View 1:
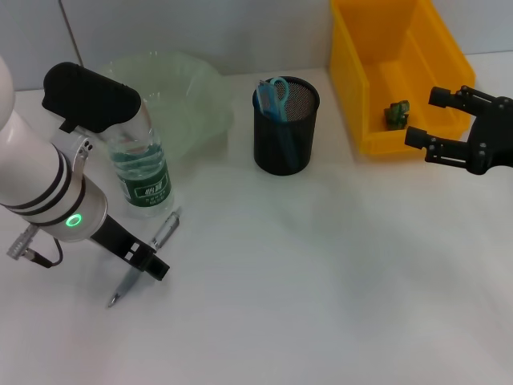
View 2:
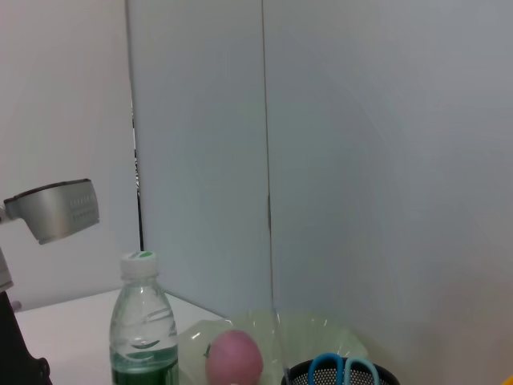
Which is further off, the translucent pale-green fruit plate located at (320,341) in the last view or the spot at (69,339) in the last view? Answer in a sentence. The spot at (69,339) in the last view is the more distant one.
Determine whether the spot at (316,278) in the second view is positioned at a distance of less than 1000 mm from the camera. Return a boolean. True
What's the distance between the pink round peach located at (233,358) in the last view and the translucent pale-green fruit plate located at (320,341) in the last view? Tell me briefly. It's about 117 mm.
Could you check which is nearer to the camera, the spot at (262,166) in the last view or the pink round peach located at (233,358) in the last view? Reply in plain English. Should be the pink round peach located at (233,358) in the last view.
